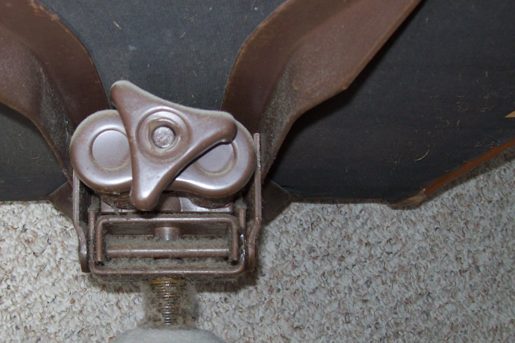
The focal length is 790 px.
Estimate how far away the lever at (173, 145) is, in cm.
37.1
